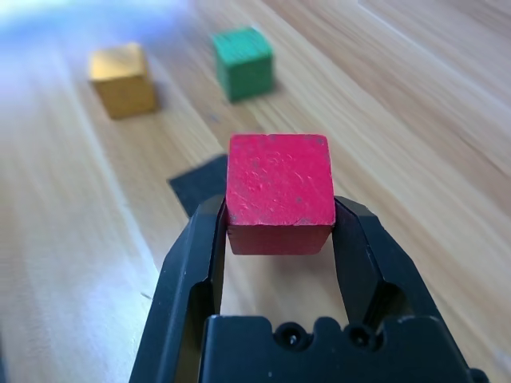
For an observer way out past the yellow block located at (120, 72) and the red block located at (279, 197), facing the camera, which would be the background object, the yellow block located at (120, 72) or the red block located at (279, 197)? the red block
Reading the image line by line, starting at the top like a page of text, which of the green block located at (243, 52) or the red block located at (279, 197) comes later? the red block
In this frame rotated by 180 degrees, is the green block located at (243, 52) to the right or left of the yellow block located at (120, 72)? left
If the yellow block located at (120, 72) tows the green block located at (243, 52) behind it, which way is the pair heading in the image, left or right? left
